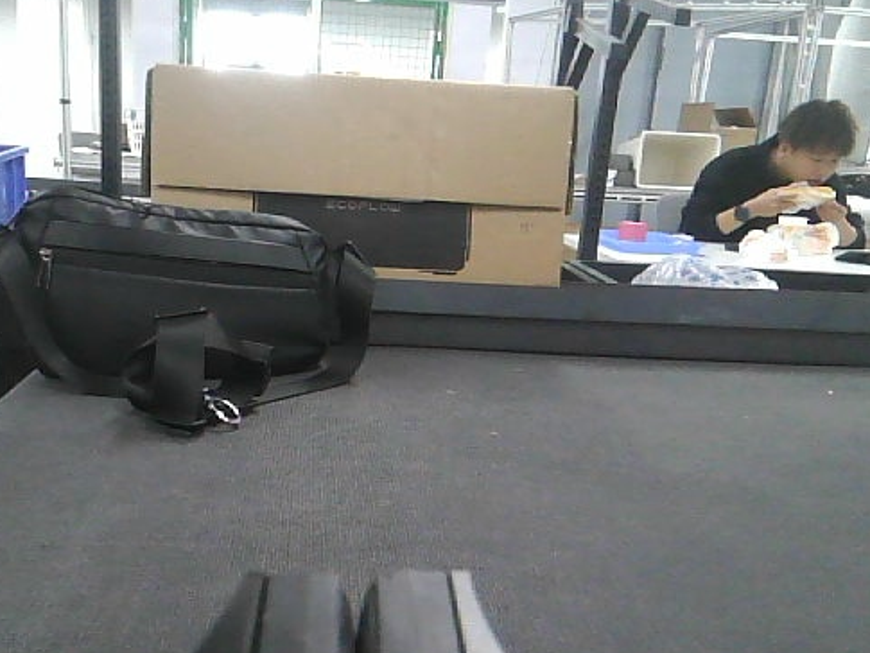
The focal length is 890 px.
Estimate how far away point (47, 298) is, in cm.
79.1
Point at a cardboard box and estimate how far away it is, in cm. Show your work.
Position in the image: (445, 176)
Opposite edges: (151, 163), (570, 188)
Span in the image = √((570 − 151)² + (188 − 163)²) = 420 px
Real span ≈ 44.6 cm
Distance = focal length × real span / span in the image = 890 × 44.6 / 420 = 94.5 cm
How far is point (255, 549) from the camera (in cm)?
50.4
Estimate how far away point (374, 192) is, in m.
0.94
